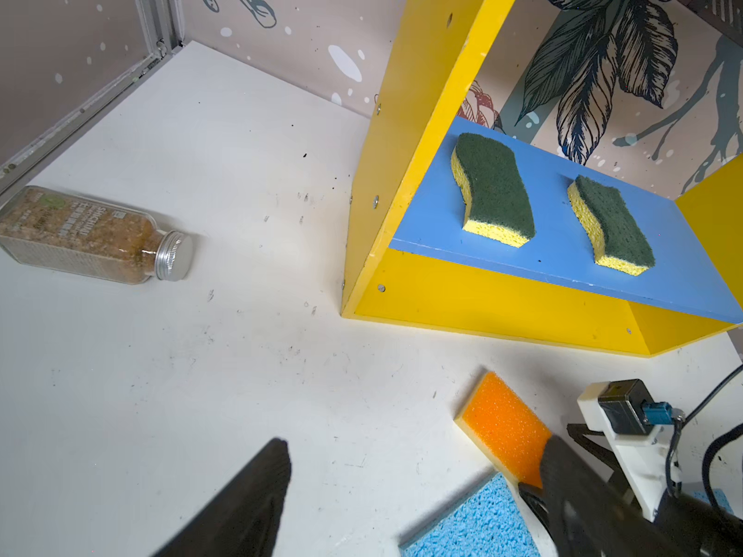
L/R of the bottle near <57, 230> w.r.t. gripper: Left
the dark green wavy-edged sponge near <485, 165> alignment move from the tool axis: Right 7.3 cm and up 3.7 cm
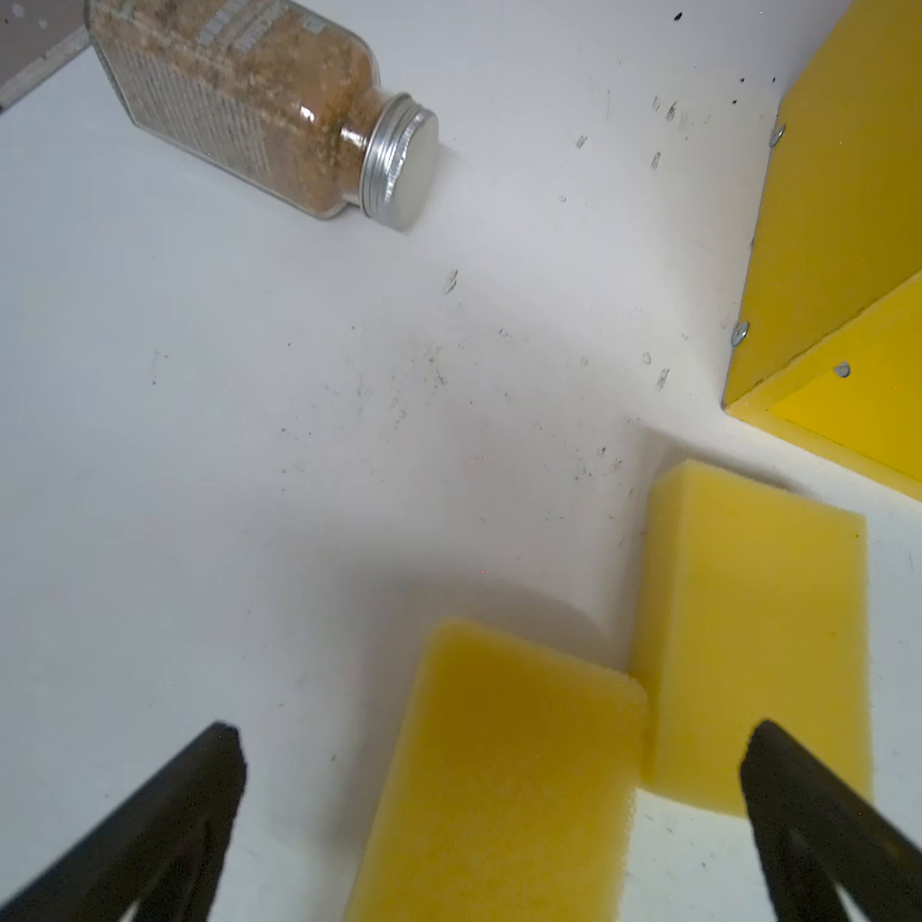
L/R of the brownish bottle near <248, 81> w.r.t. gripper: Left
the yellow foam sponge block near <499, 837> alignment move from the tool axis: Right 0.4 cm and down 6.2 cm
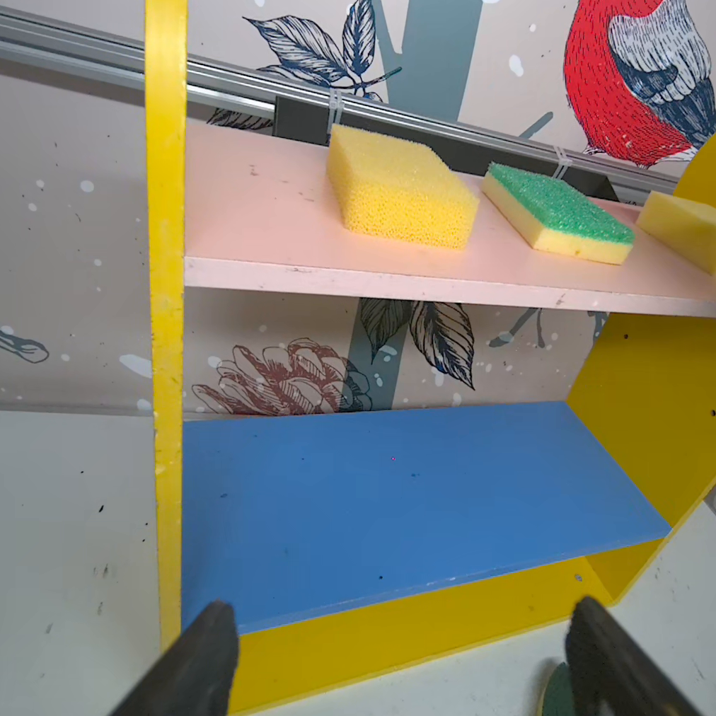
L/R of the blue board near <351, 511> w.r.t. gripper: Left
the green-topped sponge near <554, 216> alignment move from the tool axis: Right 10.2 cm and up 2.1 cm
